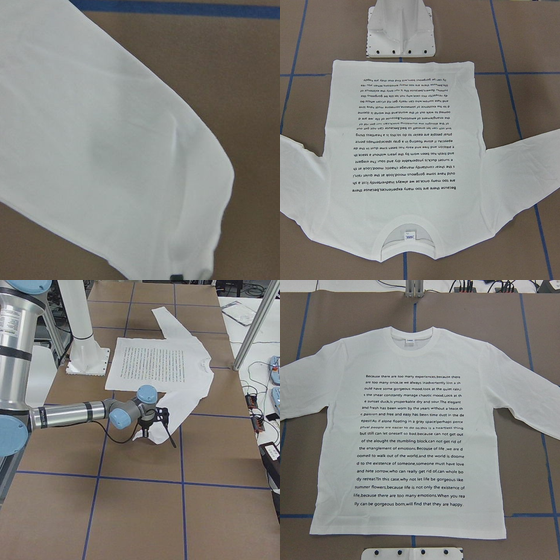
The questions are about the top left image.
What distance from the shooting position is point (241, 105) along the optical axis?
21.9 cm

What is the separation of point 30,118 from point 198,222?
0.535 ft

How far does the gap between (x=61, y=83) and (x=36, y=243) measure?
0.14 m

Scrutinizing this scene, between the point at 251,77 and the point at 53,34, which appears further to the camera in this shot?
the point at 53,34

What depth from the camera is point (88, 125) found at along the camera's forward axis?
0.776 feet

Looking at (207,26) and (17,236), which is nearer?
(207,26)

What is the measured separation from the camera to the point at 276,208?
21.7cm

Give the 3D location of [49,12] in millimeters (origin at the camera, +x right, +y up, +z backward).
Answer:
(-76, 107, -240)

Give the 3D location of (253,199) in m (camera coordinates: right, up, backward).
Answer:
(0.091, -0.048, -0.219)

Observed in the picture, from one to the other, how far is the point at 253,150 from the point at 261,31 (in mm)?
95

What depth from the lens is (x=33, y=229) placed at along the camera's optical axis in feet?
0.80

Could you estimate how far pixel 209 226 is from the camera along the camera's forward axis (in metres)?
0.21

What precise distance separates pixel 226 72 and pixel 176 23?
0.06 meters

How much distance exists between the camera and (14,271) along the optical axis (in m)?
0.25

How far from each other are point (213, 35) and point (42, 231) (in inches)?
8.54

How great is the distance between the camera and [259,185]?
0.716 feet

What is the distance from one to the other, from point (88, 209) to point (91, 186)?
1.9cm

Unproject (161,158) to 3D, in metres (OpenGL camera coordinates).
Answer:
(0.018, -0.015, -0.228)

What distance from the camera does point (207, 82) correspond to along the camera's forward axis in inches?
8.77

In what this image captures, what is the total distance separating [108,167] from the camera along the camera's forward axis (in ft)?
0.77

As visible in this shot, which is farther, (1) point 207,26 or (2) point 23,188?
(2) point 23,188
